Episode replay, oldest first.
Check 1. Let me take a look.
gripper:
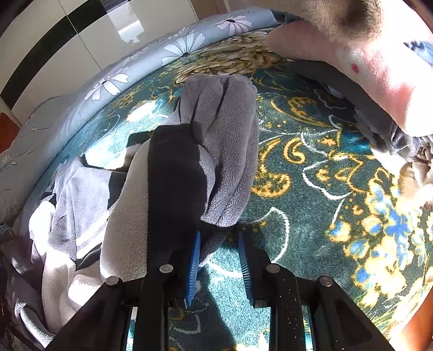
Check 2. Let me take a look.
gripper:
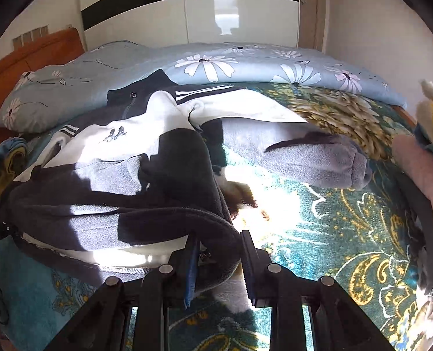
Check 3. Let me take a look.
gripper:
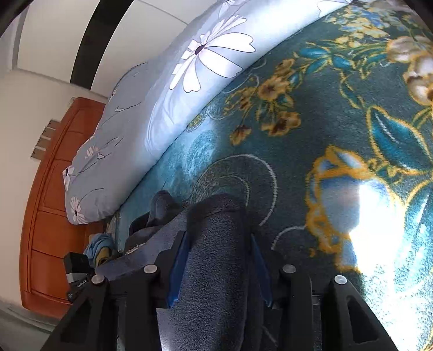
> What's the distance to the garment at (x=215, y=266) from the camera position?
10.5 cm, roughly.
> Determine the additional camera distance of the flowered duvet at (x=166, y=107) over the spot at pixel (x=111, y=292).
It's 23.3 cm deeper.
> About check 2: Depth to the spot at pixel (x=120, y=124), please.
Somewhere near 31.1 cm.
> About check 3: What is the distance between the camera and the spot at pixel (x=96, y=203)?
It's about 67.4 cm away.
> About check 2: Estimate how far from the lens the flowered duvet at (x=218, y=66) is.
Approximately 42.1 cm.
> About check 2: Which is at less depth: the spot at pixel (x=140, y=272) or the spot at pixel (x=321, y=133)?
The spot at pixel (x=140, y=272), it seems.
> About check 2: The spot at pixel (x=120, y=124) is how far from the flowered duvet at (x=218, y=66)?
That's roughly 29.5 cm.
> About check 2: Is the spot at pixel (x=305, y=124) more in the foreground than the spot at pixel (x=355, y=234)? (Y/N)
N
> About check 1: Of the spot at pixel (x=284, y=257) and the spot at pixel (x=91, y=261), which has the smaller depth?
The spot at pixel (x=284, y=257) is closer.
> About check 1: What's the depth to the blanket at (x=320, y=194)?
It's about 12.6 cm away.
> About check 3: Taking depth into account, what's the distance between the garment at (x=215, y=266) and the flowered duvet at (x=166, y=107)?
About 27.8 cm.
